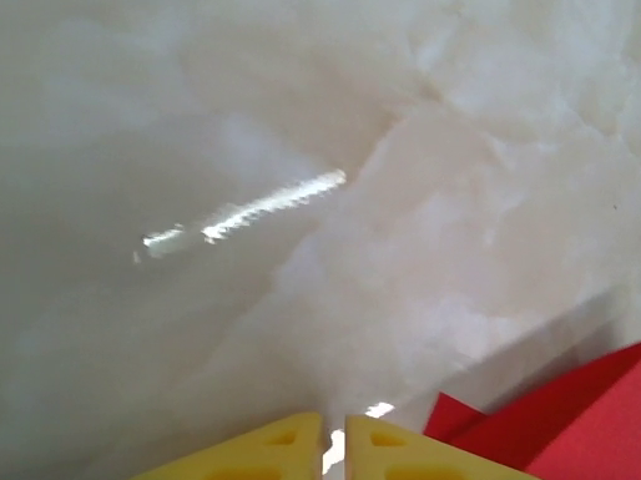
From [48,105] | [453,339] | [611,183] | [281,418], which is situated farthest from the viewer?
[611,183]

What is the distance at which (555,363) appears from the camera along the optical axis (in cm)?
13.0

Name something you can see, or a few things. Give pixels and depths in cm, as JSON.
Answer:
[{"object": "paper plane", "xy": [589, 443], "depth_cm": 10.9}]

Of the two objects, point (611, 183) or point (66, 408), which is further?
point (611, 183)

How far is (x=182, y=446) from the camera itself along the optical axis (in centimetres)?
8.1

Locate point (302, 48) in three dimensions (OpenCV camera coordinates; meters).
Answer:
(-0.003, -0.034, 0.089)

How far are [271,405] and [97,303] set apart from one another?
0.04 meters

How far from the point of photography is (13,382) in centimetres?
6.9

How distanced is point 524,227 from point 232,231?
0.246 feet

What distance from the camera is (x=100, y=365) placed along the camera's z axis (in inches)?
2.93

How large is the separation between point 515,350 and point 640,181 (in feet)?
0.23

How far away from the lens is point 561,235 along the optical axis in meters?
0.13

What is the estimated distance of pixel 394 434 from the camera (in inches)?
3.14

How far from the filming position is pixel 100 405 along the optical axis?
0.244 ft

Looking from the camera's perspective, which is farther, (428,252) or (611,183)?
(611,183)

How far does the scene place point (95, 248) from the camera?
7.3cm

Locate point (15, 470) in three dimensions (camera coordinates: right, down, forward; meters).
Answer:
(-0.044, 0.033, 0.069)

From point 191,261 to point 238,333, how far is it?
1.5cm
